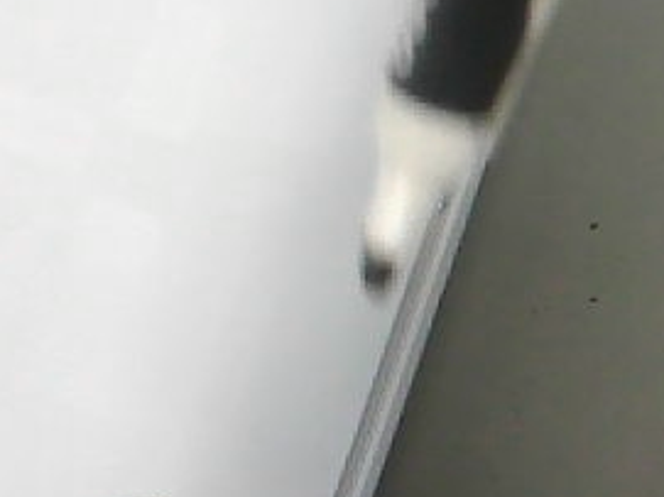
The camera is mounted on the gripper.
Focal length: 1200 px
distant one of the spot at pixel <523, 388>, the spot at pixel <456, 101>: the spot at pixel <523, 388>
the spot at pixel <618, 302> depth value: 104.1 centimetres
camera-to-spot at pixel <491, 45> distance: 11.8 centimetres
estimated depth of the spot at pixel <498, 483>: 105.3 centimetres
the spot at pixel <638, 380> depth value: 102.7 centimetres
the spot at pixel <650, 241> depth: 103.9 centimetres
